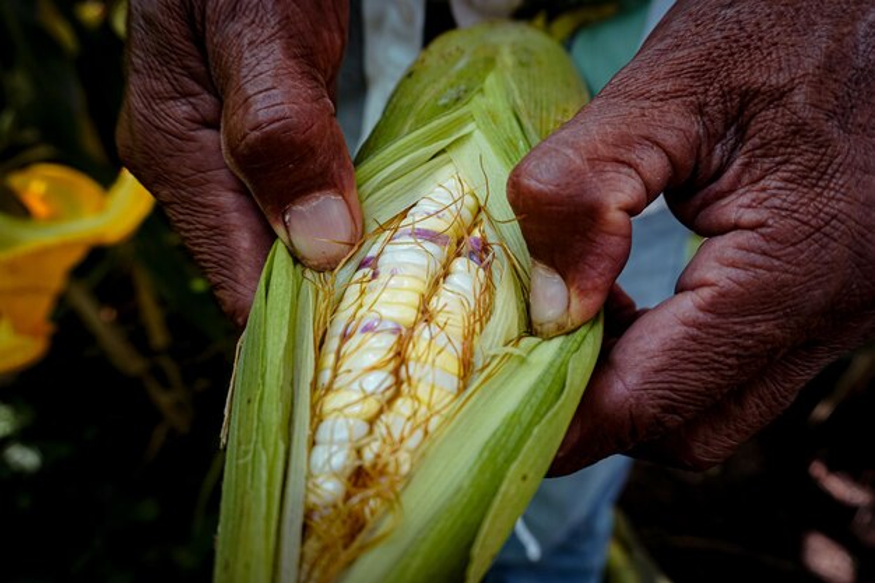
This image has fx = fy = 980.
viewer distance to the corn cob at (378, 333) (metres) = 0.234
